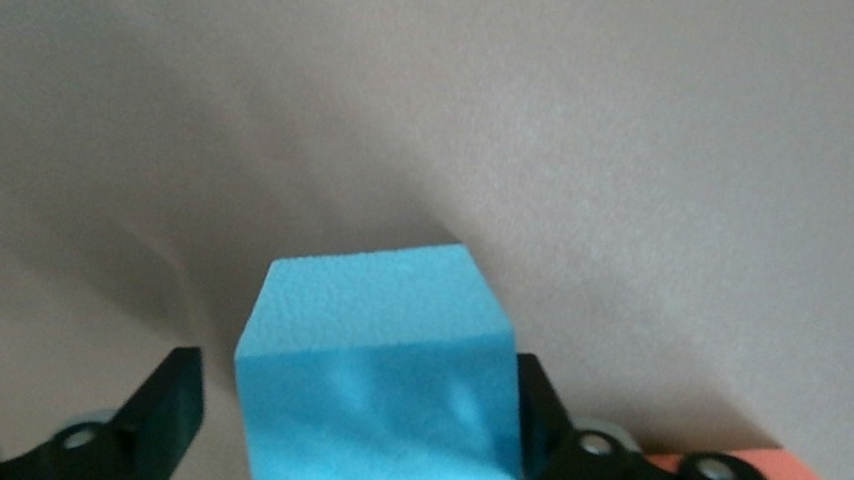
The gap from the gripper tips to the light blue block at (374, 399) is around 0.048 metres.
